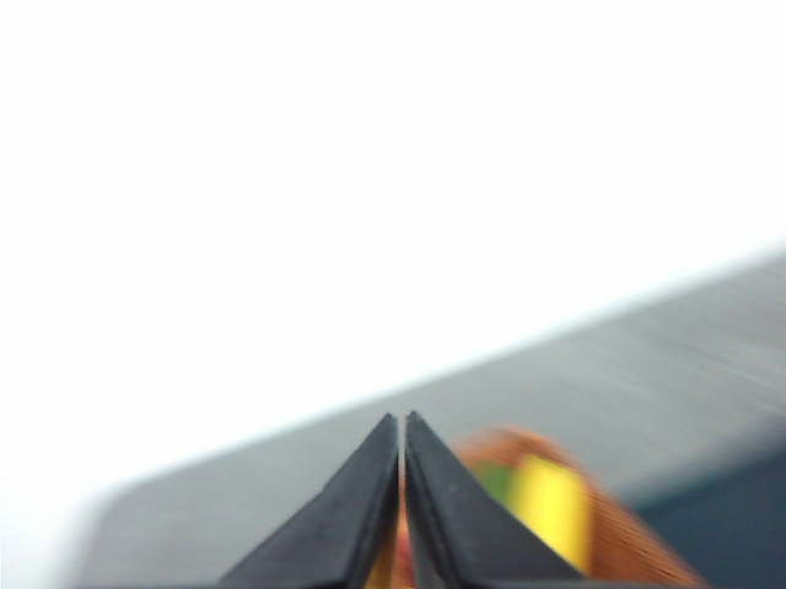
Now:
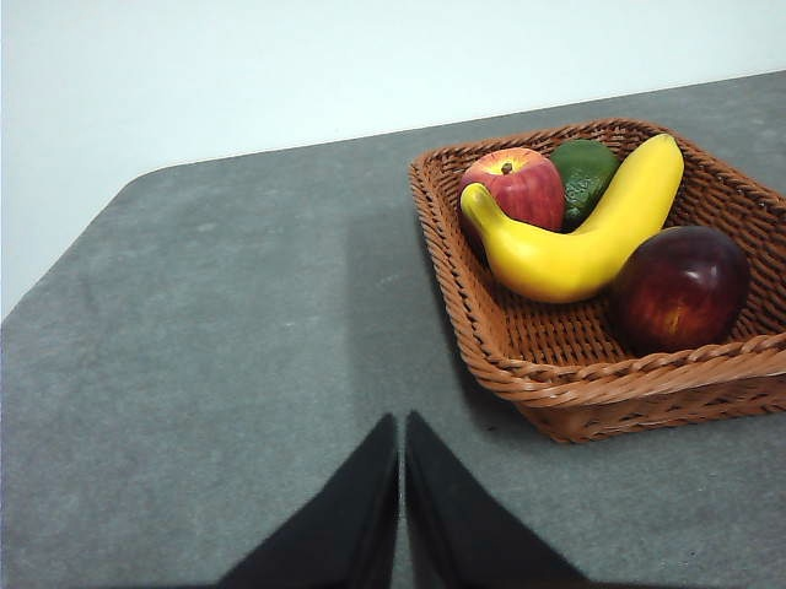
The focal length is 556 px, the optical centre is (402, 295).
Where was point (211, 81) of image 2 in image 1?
[152, 409]
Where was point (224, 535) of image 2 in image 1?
out of view
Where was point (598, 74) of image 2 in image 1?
[483, 335]
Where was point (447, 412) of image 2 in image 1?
out of view
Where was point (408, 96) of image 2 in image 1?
[330, 382]
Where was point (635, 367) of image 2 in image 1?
out of view
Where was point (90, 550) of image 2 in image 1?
out of view
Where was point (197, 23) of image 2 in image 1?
[136, 367]
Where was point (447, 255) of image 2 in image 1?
out of view
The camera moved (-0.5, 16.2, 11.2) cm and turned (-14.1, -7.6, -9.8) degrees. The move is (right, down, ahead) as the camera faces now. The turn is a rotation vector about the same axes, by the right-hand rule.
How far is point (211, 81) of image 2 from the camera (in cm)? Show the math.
Match in image 1: (152, 409)
Lens distortion: small
Without the rotation = (152, 409) rotated by (14.1, 7.6, 9.8) degrees = (235, 234)
Shift in y = 234 - 81 = 153 px
Pixels from centre = 234 - 295 = -61 px
Depth = (focal length · move down - pixels from centre · move ahead) / shift = (556 · 16.2 - (-61) · 11.2) / 153 = (9007.2 - (-683.2)) / 153 = 9690.4 / 153 = 63.3 cm
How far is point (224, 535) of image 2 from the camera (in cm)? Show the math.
Match in image 1: out of view, so can't triangulate
Depth by eye ≈ 24.3 cm
